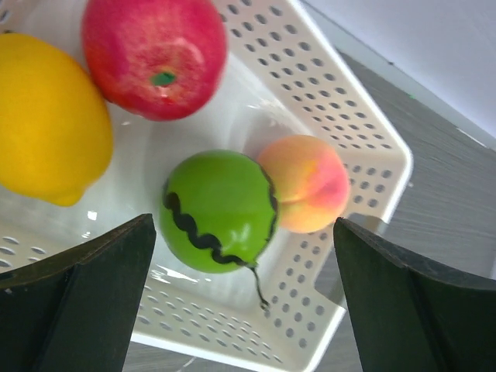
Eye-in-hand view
Query: Does the TCP fall short of the peach-brown fruit after 1.3 inches along its heading? Write 1 for yes and 0 for no.
Result: 1
Query: From the jaws, how far left or right is the peach-brown fruit?
Result: 1.8 inches right
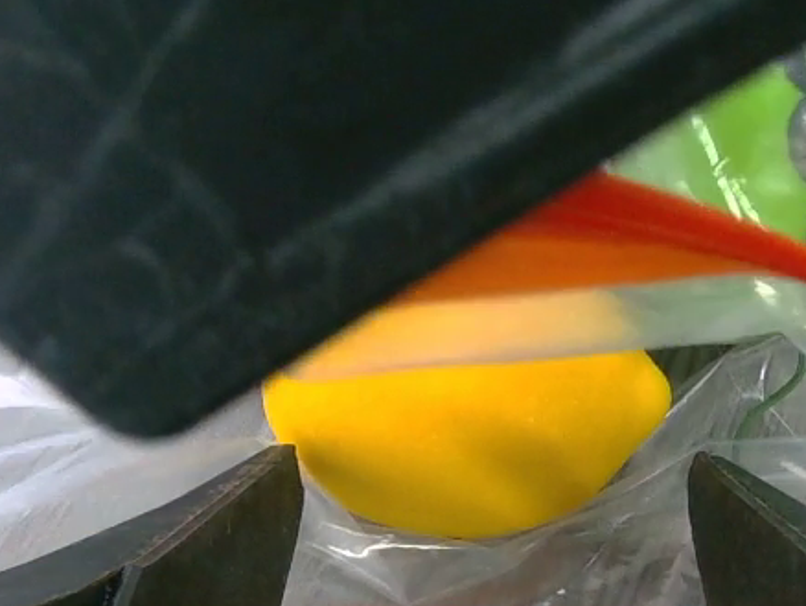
Query: From the jaws, how far left or right is the yellow fruit at (x=470, y=452)?
Result: 0.2 inches left
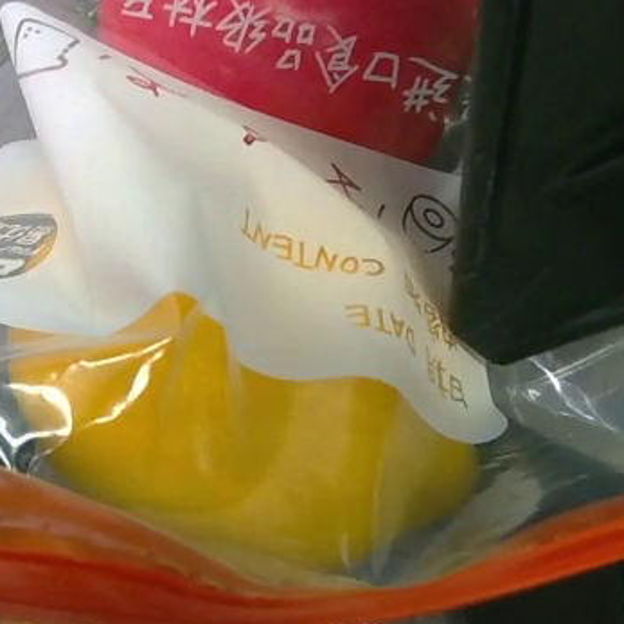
Query: From the jaws, how far left or right is the yellow fruit at (x=303, y=472)?
Result: 0.4 inches right
